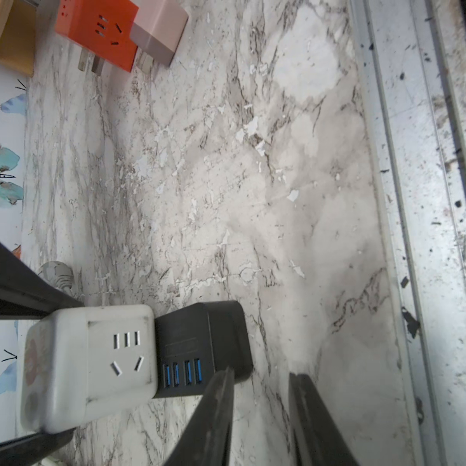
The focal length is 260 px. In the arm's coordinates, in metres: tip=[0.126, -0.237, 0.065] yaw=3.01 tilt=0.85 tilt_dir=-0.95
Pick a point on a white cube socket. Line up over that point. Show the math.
White cube socket: pixel (91, 356)
Spot straight below the gripper: (328, 346)
Gap right in the image ≈ -0.102 m
Gap up in the image ≈ -0.004 m
Image right, in the arm's axes = (cos(yaw), sin(yaw)) = (cos(3.01), sin(3.01)) = (-0.991, 0.131)
Image up, in the arm's axes = (-sin(yaw), cos(yaw)) = (-0.131, -0.991)
Move = gap right · image right + gap up · image up = -0.102 · (-0.991, 0.131) + (-0.004) · (-0.131, -0.991) = (0.102, -0.009) m
Goal = tip + move = (0.126, -0.237) + (0.102, -0.009) = (0.228, -0.246) m
Distance to move = √(0.102² + (-0.009)²) = 0.102 m
Already lined up (within 0.02 m)? 0.102 ≥ 0.02, so no
